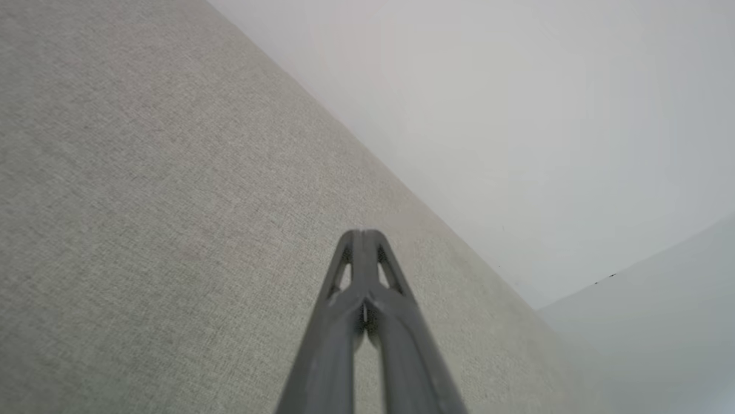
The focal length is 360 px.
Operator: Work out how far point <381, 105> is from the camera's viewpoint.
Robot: 599 mm
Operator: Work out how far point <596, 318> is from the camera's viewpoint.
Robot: 869 mm
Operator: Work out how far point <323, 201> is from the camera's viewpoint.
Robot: 301 mm
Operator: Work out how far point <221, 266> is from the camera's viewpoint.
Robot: 203 mm
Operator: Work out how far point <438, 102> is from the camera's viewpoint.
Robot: 588 mm
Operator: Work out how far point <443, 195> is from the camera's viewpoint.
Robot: 696 mm
